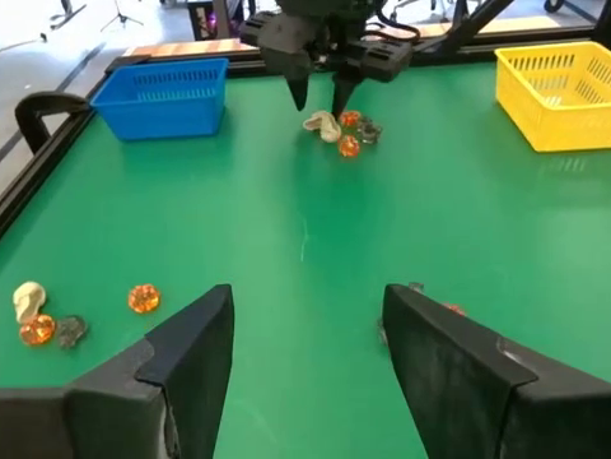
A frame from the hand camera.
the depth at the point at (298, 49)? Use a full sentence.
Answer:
Seen from the camera, the point at (298, 49) lies at a depth of 36.7 cm.
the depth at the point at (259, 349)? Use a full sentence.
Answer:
Seen from the camera, the point at (259, 349) lies at a depth of 27.8 cm.
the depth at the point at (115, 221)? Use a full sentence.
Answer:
Seen from the camera, the point at (115, 221) lies at a depth of 39.1 cm.
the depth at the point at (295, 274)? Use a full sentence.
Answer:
Seen from the camera, the point at (295, 274) lies at a depth of 33.3 cm.
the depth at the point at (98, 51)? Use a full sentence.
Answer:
Seen from the camera, the point at (98, 51) lies at a depth of 306.3 cm.
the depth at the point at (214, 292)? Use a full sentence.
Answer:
Seen from the camera, the point at (214, 292) lies at a depth of 10.0 cm.
